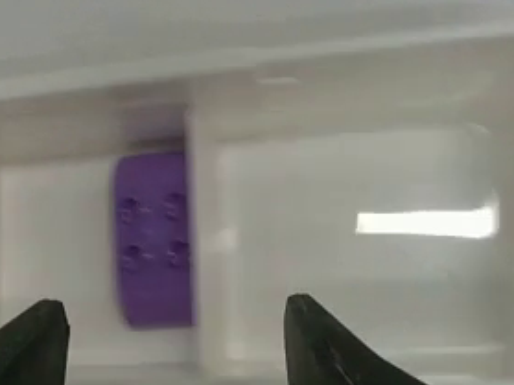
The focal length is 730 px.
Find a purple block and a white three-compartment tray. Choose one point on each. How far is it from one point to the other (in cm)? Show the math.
Purple block: at (153, 282), depth: about 23.7 cm
White three-compartment tray: at (384, 175), depth: about 24.8 cm
Offset in the image plane: about 8.5 cm
Depth offset = 24.8 - 23.7 = 1.1 cm
Distance = sqrt(offset in the image plane^2 + depth offset^2) = sqrt(8.5^2 + 1.1^2) = 8.6 cm
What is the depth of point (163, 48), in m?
0.275
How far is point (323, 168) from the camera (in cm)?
25.2
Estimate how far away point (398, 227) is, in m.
0.245
